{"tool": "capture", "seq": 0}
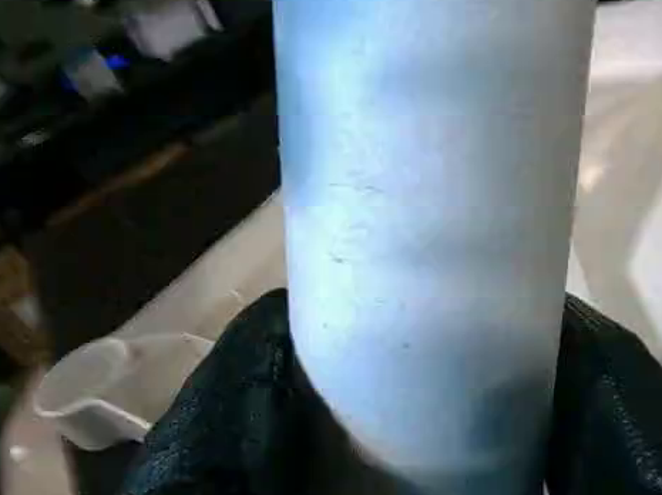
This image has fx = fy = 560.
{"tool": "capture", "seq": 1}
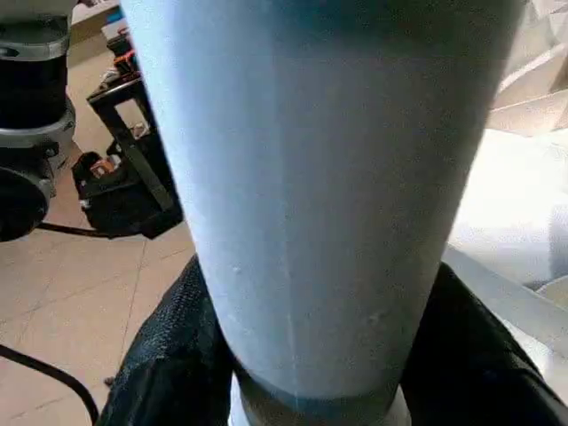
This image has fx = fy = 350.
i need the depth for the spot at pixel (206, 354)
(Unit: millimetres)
That's 69 millimetres.

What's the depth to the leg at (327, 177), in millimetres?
Around 43 millimetres.

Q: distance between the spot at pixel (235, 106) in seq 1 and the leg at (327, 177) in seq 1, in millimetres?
Approximately 14 millimetres.

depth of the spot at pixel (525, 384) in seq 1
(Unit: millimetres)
I'd estimate 60 millimetres.

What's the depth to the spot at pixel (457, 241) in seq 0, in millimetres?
Close to 67 millimetres.

